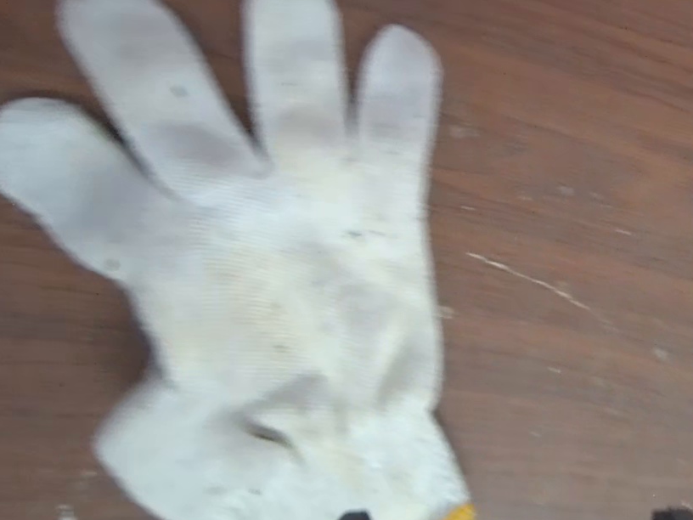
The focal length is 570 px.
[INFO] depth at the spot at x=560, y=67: 220 millimeters
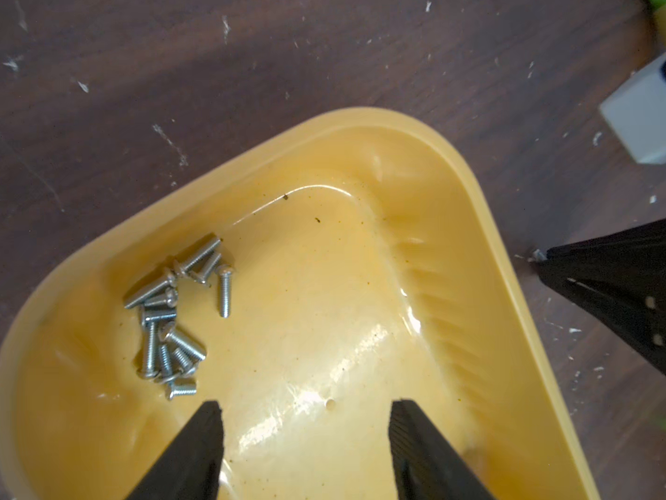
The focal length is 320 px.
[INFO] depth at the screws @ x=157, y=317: 140 millimeters
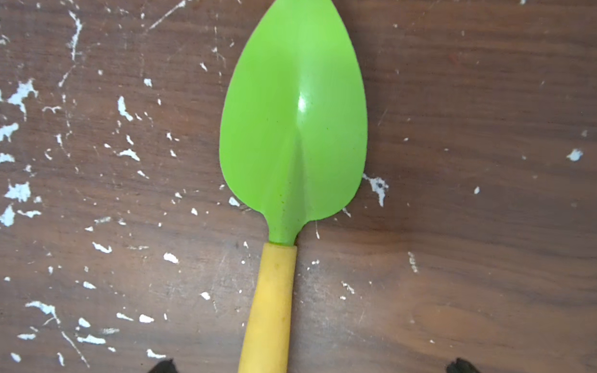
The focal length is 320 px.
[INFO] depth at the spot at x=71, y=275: 188 millimeters
